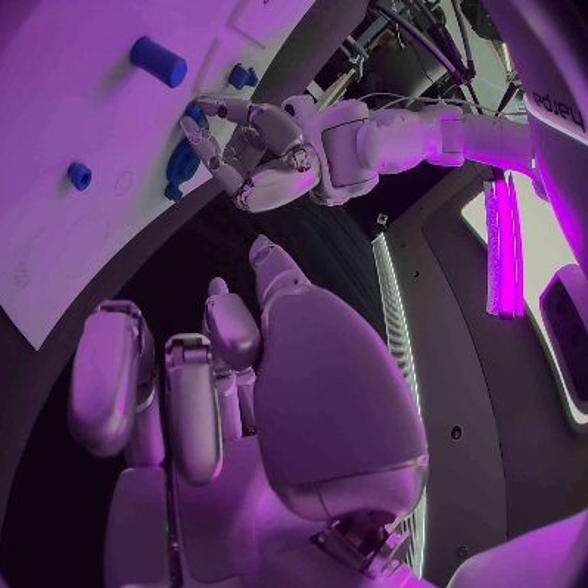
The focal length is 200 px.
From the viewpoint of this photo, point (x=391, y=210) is 10.1 ft away.
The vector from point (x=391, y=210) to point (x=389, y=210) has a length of 0.1 ft.
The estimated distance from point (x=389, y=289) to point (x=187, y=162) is 9.0 ft.
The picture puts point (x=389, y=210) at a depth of 10.1 ft.
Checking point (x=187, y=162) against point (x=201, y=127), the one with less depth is point (x=201, y=127).
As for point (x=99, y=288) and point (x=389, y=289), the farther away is point (x=389, y=289).
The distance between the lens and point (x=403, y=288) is 8.0 ft.
